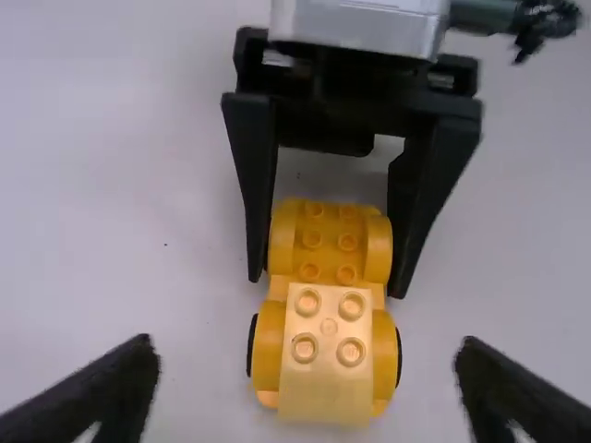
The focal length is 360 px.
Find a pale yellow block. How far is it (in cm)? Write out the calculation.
Pixel: (327, 357)
Edges: (324, 421), (334, 286)
Size in pixels = sqrt((334 - 324)^2 + (421 - 286)^2) = 135 px
Actual size ≈ 4.9 cm
Distance from the camera = focal length * actual size / size in pixels = 360 * 4.9 / 135 = 13.1 cm
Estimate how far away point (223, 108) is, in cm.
13.5
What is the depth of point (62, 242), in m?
0.19
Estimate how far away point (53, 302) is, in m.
0.17
